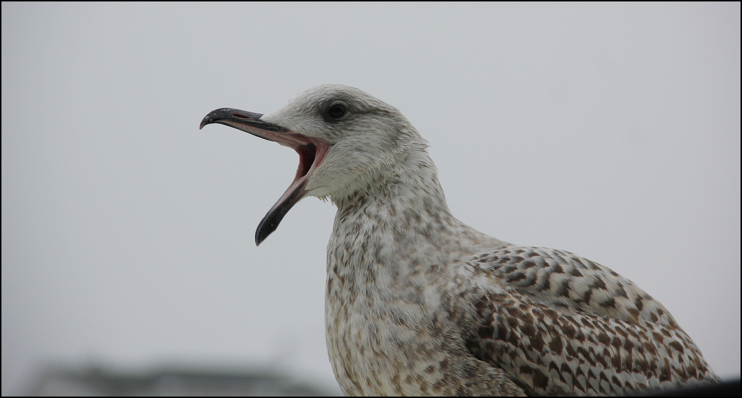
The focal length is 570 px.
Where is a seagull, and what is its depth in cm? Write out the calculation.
Pixel: (452, 273)
Edge pixels: (204, 118), (716, 381)
Size in pixels = √((716 - 204)² + (381 - 118)²) = 576 px
True size ≈ 33.0 cm
Depth = focal length · true size / size in pixels = 570 · 33.0 / 576 = 32.7 cm
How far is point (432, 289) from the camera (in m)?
0.314
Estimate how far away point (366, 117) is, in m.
0.370
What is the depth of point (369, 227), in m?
0.342
